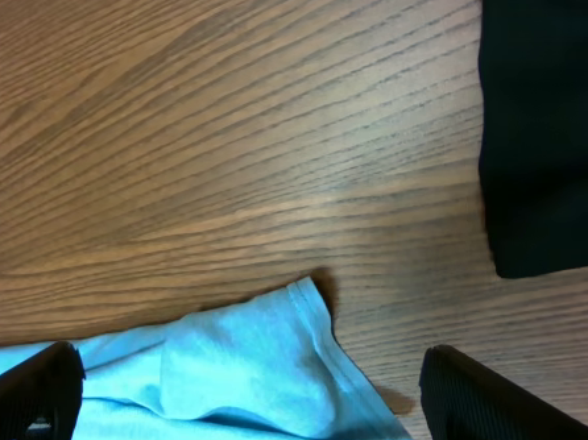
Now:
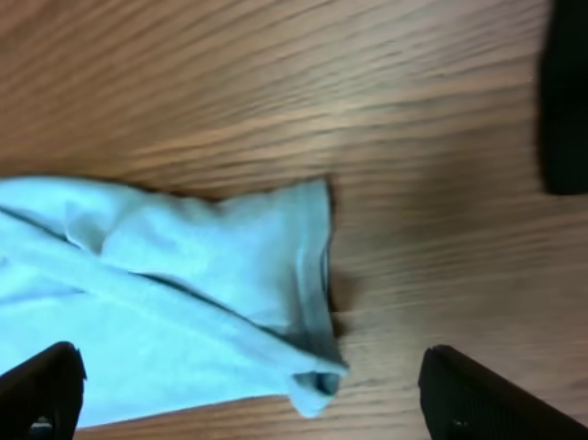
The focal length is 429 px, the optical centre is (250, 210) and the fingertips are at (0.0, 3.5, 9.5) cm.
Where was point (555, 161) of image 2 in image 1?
[501, 249]
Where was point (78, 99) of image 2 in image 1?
[94, 192]
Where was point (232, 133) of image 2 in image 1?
[227, 222]
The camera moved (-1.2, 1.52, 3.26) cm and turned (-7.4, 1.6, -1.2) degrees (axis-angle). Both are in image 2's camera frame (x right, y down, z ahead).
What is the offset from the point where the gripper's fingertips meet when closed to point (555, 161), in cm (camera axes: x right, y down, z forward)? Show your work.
In image 1: (501, 249)
Lens distortion: small
Corrected for the turn = (501, 249) rotated by (7.4, -1.6, 1.2) degrees = (484, 198)
Shift in x = 484 - 555 = -71 px
Pixels from centre = 484 - 250 = 234 px
Depth = (focal length * move right - pixels from centre * move ahead) / shift = (429 * (-1.2) - 234 * 3.26) / (-71) = (-514.8 - 762.84) / (-71) = -1277.64 / (-71) = 18.0 cm
Right of the camera ≈ 13.0 cm
Down from the camera ≈ -2.1 cm
Offset = (right, down, depth) - fingertips = (13.0, -2.1, 18.0) - (0.0, 3.5, 9.5) = (13.0, -5.6, 8.5) cm
Between the fingers? no
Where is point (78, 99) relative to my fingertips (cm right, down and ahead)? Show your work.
In image 1: (94, 192)
Lens distortion: small
Corrected for the turn = (94, 192) rotated by (7.4, -1.6, 1.2) degrees = (79, 132)
Shift in y = 132 - 99 = 33 px
Pixels from centre = 132 - 210 = -78 px
Depth = (focal length * move down - pixels from centre * move ahead) / shift = (429 * 1.52 - (-78) * 3.26) / 33 = (652.08 - (-254.28)) / 33 = 906.36 / 33 = 27.5 cm
Right of the camera = (x - centre x) * depth / focal length = (78 - 250) * 27.5 / 429 = -11.0 cm
Down from the camera = (y - centre y) * depth / focal length = (99 - 210) * 27.5 / 429 = -7.1 cm
Offset = (right, down, depth) - fingertips = (-11.0, -7.1, 27.5) - (0.0, 3.5, 9.5) = (-11.0, -10.6, 18.0) cm
Between the fingers? no
